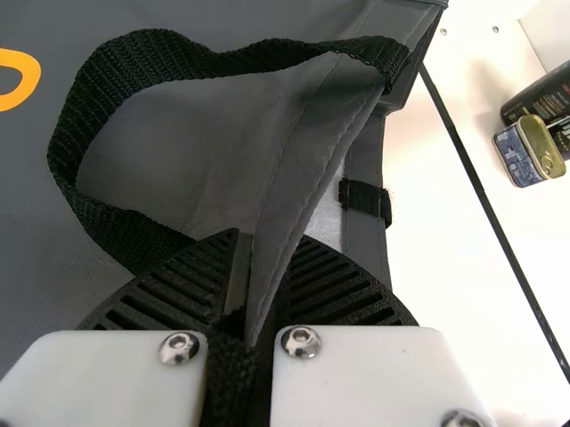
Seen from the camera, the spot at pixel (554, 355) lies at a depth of 0.439 m.
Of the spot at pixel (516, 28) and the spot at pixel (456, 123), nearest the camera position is the spot at pixel (456, 123).
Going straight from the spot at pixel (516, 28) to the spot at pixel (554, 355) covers 0.562 m.
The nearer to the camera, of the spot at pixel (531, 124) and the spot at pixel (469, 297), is the spot at pixel (469, 297).
